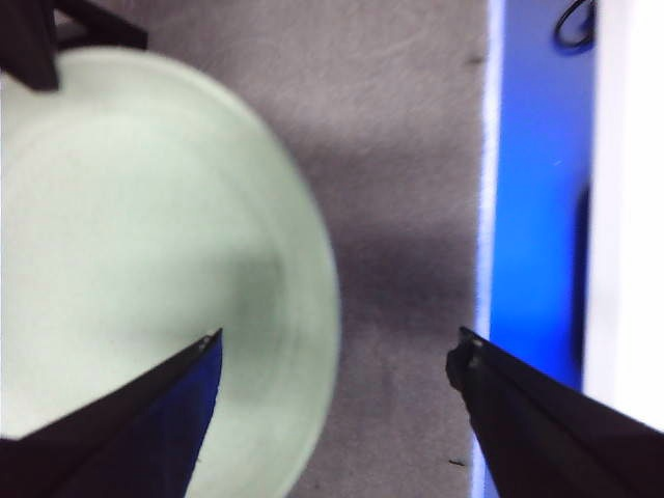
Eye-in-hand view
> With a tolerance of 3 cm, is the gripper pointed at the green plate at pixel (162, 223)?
No
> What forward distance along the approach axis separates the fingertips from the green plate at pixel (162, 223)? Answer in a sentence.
For the fingertips to be even with the green plate at pixel (162, 223), the arm must advance 8.0 cm.
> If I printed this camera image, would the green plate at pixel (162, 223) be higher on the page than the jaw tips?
Yes.
